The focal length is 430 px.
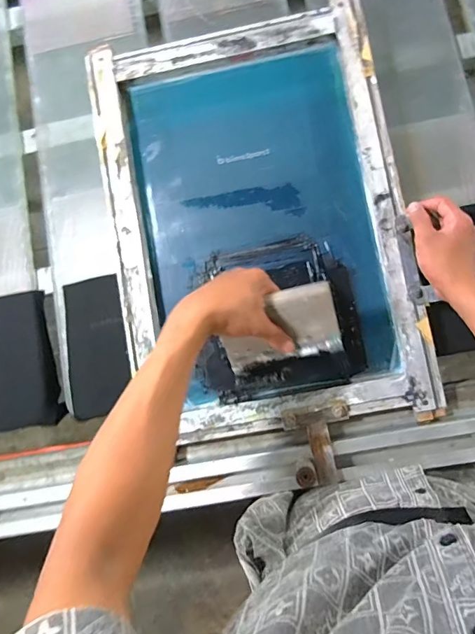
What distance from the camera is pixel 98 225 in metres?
0.63

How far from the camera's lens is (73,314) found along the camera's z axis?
0.64 m

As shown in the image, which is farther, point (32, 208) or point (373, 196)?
point (32, 208)

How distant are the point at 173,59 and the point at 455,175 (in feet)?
1.39

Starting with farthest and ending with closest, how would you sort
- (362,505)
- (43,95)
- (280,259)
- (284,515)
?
1. (43,95)
2. (280,259)
3. (284,515)
4. (362,505)

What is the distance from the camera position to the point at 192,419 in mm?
580

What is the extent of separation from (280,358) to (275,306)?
6.9cm

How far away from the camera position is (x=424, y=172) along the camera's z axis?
1.810 feet

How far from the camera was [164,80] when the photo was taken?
565 mm

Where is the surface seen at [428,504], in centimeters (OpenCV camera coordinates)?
(19.0, 18.2, 44.1)

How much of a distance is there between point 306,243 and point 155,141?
0.848 feet

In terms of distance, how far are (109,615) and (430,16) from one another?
748mm

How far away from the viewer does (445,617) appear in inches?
10.27

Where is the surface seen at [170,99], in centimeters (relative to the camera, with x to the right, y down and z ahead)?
(-9.4, -30.5, 56.9)

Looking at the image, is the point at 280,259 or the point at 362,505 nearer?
the point at 362,505

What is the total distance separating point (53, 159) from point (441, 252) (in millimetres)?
563

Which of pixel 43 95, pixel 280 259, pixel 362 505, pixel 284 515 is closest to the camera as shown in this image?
pixel 362 505

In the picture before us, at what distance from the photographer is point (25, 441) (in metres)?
1.38

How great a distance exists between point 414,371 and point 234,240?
0.29 meters

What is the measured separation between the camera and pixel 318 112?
551 millimetres

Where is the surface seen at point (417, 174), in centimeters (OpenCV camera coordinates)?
(24.7, -19.6, 55.0)

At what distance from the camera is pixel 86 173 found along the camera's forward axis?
24.85 inches

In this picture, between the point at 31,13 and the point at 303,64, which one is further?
the point at 31,13
